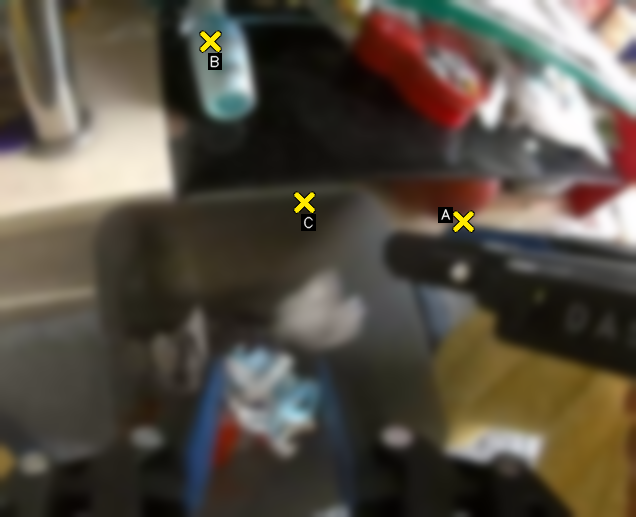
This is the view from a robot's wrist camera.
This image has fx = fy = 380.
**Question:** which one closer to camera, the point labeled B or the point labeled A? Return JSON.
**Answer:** {"result": "point labeled B"}

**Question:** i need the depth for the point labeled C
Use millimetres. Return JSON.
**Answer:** {"result_mm": 247}

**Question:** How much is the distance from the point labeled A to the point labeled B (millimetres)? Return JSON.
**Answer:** {"result_mm": 435}

